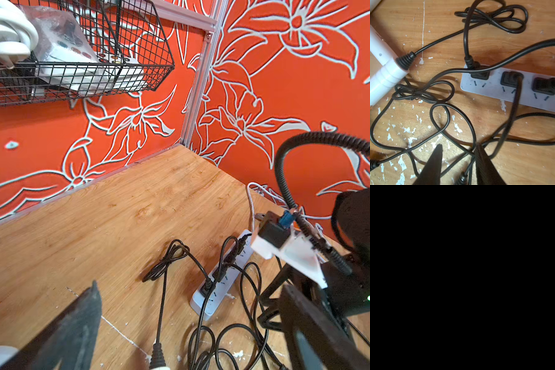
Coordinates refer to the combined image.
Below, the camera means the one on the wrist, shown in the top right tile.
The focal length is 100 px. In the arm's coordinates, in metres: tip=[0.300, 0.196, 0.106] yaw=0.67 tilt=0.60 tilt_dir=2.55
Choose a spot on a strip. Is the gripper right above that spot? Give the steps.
Strip: pixel (494, 89)
Where the gripper would land: (469, 127)
Offset right in the image ≈ 0.038 m
Offset up in the image ≈ 0.058 m
Image right, in the arm's axes = (cos(yaw), sin(yaw)) = (cos(0.67), sin(0.67)) = (0.784, 0.621)
Image up, in the arm's axes = (-sin(yaw), cos(yaw)) = (-0.621, 0.784)
Move = offset right × image right + offset up × image up = 0.038 × (0.784, 0.621) + 0.058 × (-0.621, 0.784) = (-0.006, 0.069) m
Target = tip + move = (0.300, 0.196) + (-0.006, 0.069) = (0.294, 0.265) m
Length of the move = √((-0.006)² + 0.069²) = 0.069 m
Lined up (within 0.02 m)? 0.069 ≥ 0.02, so no
